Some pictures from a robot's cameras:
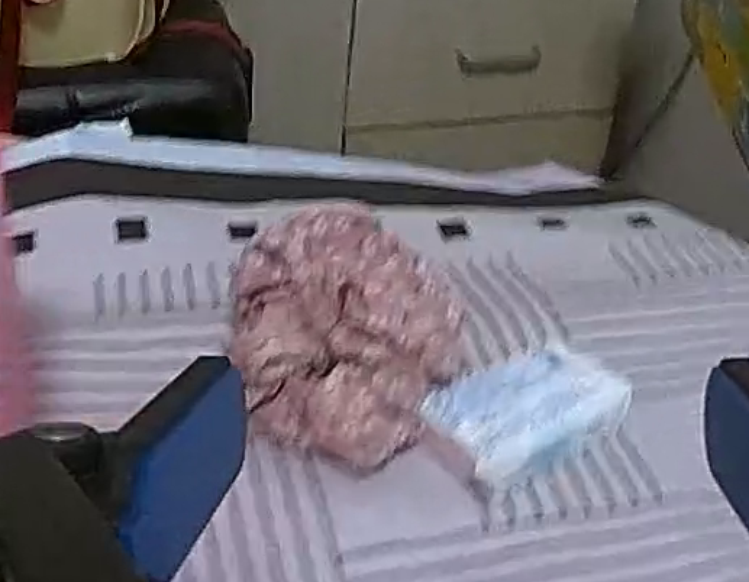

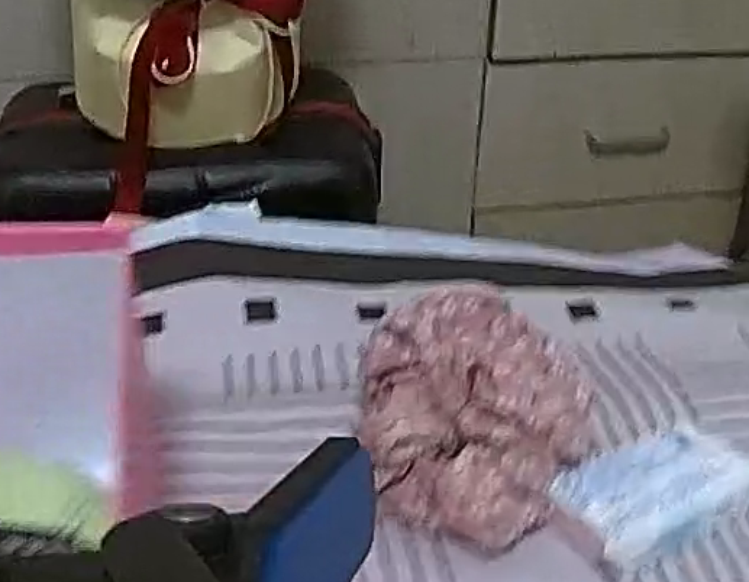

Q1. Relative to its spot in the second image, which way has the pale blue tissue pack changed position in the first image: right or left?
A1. Left.

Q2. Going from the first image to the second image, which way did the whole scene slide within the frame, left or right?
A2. Right.

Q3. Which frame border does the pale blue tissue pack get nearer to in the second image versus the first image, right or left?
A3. Right.

